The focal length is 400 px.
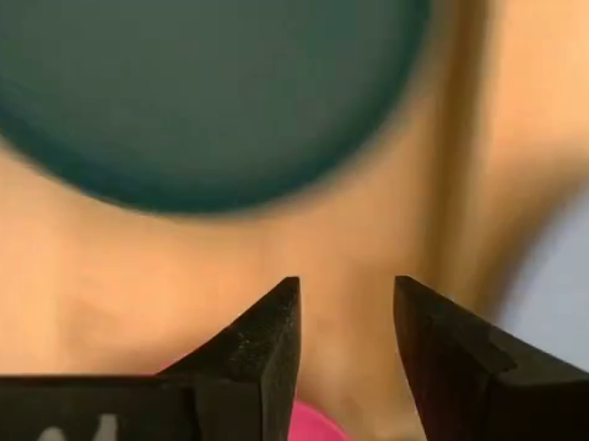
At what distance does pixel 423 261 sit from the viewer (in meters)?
0.226

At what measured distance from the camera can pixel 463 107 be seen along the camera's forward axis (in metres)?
0.216

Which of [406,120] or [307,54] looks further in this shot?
[406,120]

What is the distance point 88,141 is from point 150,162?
0.024 m

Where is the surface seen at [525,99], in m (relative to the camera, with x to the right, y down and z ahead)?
(0.120, -0.063, 0.199)

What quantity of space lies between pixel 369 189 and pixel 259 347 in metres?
0.153

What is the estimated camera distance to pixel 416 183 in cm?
21.5

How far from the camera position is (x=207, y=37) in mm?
174

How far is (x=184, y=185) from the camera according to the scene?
0.174 meters

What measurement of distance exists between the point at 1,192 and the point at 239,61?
0.363ft

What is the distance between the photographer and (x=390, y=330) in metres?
0.227

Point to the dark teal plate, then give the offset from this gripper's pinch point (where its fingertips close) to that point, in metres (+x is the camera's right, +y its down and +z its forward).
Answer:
(169,85), offset (-0.069, -0.077, 0.065)

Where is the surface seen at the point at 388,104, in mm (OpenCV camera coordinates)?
(47, -58, 196)

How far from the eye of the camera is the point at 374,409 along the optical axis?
0.764 ft

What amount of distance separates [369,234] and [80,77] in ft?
0.491

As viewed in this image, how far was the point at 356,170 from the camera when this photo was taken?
204 millimetres

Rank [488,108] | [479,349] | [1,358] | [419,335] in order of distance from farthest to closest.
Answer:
[488,108]
[1,358]
[419,335]
[479,349]

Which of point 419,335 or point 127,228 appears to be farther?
point 127,228
